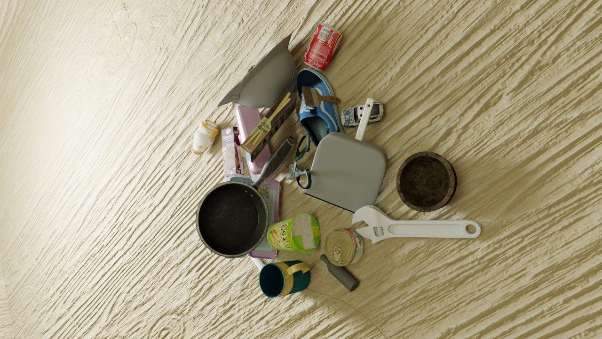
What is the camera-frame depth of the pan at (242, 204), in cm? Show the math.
Edge pixels: (288, 137), (251, 251)
Real size across the view ~ 30.3 cm
Size in the image = sqrt((288 - 251)**2 + (251 - 137)**2) = 120 px
Focal length ~ 430 px
Distance = focal length * real size / size in the image = 430 * 30.3 / 120 = 108.6 cm
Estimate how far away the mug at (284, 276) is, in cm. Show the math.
Edge pixels: (258, 279), (310, 279)
Real size across the view ~ 12.7 cm
Size in the image = 310 - 258 = 52 px
Distance = focal length * real size / size in the image = 430 * 12.7 / 52 = 105.0 cm
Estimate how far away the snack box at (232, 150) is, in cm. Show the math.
Edge pixels: (230, 126), (234, 176)
Real size across the view ~ 14.7 cm
Size in the image = sqrt((234 - 230)**2 + (176 - 126)**2) = 50 px
Distance = focal length * real size / size in the image = 430 * 14.7 / 50 = 126.4 cm
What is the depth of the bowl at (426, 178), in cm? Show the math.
Edge pixels: (396, 181), (457, 181)
Real size across the view ~ 12.4 cm
Size in the image = 457 - 396 = 61 px
Distance = focal length * real size / size in the image = 430 * 12.4 / 61 = 87.4 cm
